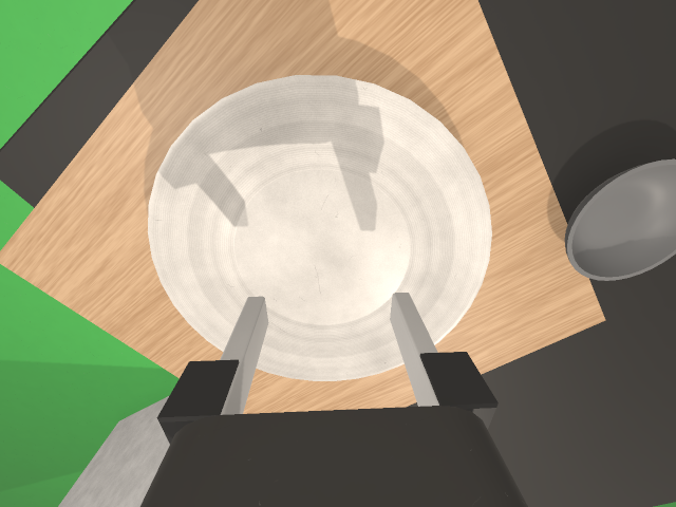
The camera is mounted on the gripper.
Input: What's the z-distance of the bowl at pixel (625, 224) from the camera in m? No need to be exact. Reply in plain English.
Output: From the viewpoint of this photo, the bowl at pixel (625, 224) is 0.19 m away.
Input: In this picture, how far from the camera is the plate at pixel (319, 223) in m? No need to be exact. Reply in plain English.
Output: Looking through the camera, the plate at pixel (319, 223) is about 0.19 m away.
Input: I'd like the distance from the camera to the spot at pixel (623, 412). Give it in m. No need to be exact. Reply in plain English.
Output: The image puts the spot at pixel (623, 412) at a depth of 0.29 m.
